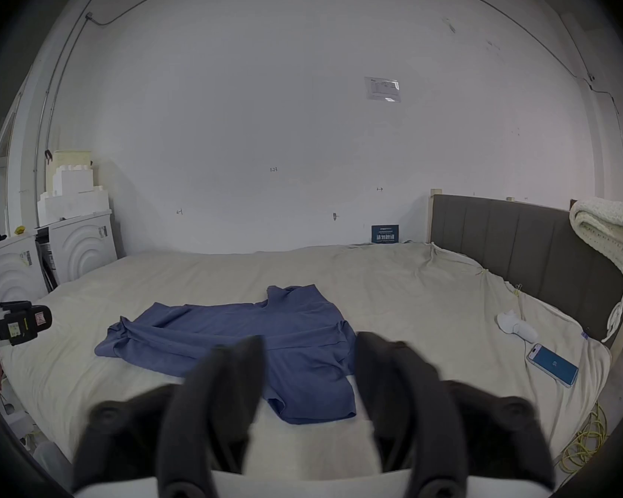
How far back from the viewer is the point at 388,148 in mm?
1095

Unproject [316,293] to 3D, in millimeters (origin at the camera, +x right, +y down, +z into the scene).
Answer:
(16, 134, 632)

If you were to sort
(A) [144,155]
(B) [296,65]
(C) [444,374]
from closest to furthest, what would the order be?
1. (C) [444,374]
2. (B) [296,65]
3. (A) [144,155]

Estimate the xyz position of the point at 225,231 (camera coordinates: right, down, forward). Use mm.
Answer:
(-518, -104, 1208)

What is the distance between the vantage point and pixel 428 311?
19.76 inches

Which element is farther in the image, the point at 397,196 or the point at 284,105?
the point at 397,196

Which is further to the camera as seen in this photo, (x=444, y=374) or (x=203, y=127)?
(x=203, y=127)

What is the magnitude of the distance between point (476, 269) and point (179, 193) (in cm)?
160.5

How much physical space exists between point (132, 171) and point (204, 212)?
2.270ft

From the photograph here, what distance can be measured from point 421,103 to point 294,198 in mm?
1018

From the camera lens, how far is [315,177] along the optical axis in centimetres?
114.0

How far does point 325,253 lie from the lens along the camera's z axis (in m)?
1.067

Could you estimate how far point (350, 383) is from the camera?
0.323 metres

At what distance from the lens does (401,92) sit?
990mm

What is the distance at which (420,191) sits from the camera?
1.161 m

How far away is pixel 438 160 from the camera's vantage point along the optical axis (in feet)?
3.629

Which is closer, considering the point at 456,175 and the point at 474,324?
the point at 474,324

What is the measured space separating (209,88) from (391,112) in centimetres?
112.3

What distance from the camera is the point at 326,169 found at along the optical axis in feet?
3.703

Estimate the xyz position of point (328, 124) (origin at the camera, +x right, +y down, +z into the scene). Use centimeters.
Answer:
(9.5, -70.0, 105.9)

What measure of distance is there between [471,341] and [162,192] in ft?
5.423

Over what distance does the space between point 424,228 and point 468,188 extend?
0.455 m

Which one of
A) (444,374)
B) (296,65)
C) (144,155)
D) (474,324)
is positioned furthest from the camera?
(144,155)
